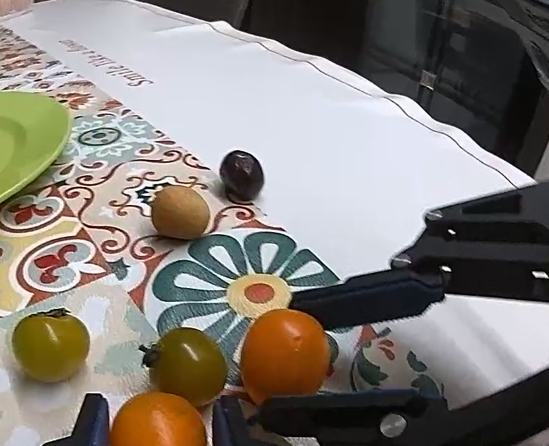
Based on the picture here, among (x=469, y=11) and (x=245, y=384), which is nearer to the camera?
(x=245, y=384)

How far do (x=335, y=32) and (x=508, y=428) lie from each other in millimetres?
2698

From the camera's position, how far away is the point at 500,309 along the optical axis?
0.221 m

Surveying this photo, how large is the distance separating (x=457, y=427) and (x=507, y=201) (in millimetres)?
97

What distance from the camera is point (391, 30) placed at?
4.427ft

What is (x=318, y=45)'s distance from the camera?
243.6 cm

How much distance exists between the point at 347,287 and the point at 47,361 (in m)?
0.110

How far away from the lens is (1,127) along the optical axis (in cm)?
27.9

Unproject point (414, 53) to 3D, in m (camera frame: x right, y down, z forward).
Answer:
(0.501, -0.578, 1.321)

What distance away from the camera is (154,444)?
0.101 metres

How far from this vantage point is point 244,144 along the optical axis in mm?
310

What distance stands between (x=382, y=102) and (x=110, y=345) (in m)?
0.396

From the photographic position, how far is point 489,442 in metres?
0.086

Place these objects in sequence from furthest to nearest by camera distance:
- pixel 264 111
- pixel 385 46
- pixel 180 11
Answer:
pixel 385 46 → pixel 180 11 → pixel 264 111

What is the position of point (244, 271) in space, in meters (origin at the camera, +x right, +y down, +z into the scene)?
(-0.014, 0.023, 0.202)

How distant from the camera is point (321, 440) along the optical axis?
0.113m

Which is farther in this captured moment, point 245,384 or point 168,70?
point 168,70

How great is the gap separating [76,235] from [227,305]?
0.290 ft

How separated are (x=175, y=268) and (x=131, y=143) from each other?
0.134 m

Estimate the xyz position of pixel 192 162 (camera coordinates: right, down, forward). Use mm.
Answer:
(-53, -40, 277)

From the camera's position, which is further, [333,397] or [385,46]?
[385,46]

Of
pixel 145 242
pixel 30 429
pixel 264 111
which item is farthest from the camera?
pixel 264 111

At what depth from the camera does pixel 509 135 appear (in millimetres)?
1159
